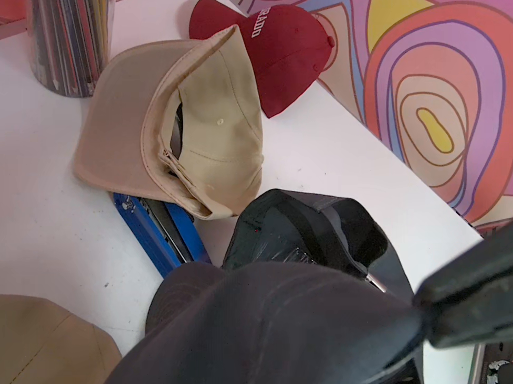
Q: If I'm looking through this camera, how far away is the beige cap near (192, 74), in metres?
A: ~0.388 metres
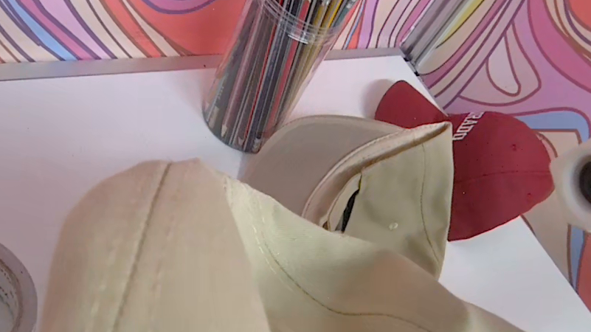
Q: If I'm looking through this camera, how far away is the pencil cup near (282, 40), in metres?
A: ~0.417 metres
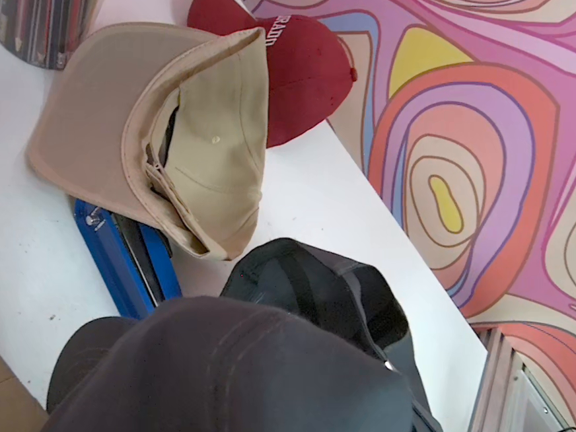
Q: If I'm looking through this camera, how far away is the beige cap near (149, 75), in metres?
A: ~0.390 metres
